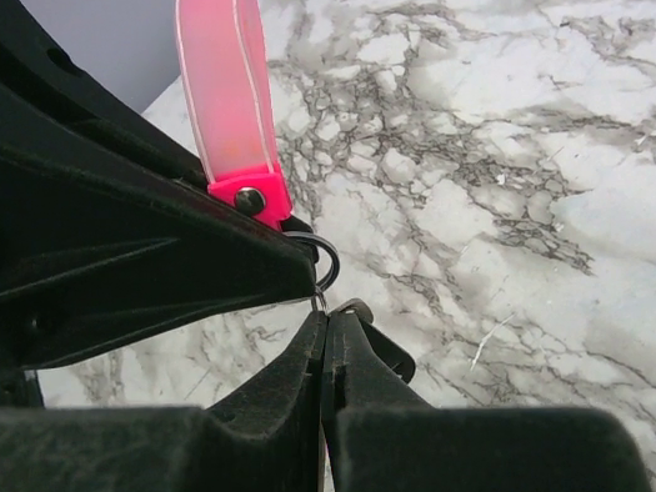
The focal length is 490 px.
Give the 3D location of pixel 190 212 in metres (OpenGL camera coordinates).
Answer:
(-0.032, 0.008, -0.117)

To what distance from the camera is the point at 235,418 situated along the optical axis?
0.238 ft

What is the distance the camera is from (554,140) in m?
0.326

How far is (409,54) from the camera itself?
442 millimetres

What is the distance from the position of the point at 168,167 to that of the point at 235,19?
4.0 cm

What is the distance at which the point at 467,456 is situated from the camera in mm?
32

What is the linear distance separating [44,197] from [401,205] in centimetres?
27.7

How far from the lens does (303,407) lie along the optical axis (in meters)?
0.081

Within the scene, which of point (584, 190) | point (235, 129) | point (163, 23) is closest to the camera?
point (235, 129)

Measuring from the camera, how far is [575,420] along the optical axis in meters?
0.033

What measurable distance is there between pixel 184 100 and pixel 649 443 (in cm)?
56.7

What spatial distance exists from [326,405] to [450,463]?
52 mm

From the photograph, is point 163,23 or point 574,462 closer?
point 574,462

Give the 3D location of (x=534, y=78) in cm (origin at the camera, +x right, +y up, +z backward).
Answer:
(15.3, 12.5, -36.0)

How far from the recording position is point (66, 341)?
130mm

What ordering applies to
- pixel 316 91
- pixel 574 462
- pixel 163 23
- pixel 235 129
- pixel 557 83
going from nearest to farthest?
1. pixel 574 462
2. pixel 235 129
3. pixel 557 83
4. pixel 316 91
5. pixel 163 23

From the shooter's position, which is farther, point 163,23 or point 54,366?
point 163,23

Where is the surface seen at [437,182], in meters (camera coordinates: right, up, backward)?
(0.080, 0.046, -0.356)

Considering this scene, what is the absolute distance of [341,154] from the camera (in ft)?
1.382

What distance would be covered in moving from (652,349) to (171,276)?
0.237 metres

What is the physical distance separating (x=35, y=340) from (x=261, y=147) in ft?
0.252

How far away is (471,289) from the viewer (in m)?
0.303
